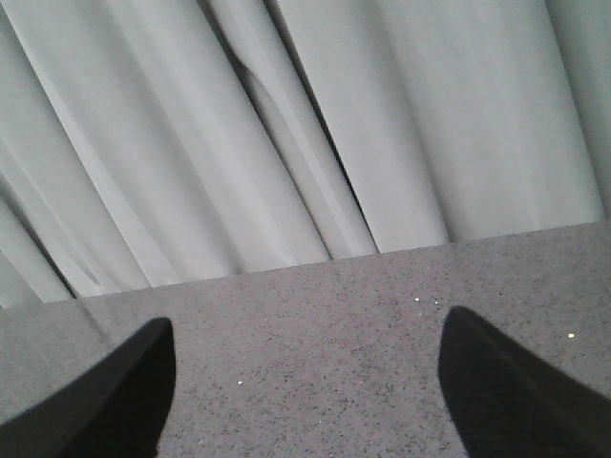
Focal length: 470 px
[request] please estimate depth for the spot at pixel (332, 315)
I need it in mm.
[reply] 549 mm, roughly.
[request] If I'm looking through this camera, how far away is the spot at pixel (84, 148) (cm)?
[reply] I'd estimate 71.2 cm.
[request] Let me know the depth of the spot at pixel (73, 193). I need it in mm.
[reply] I'd estimate 798 mm.
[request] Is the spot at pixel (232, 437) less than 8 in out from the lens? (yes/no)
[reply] no
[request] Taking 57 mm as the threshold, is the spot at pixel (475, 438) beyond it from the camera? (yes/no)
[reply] yes
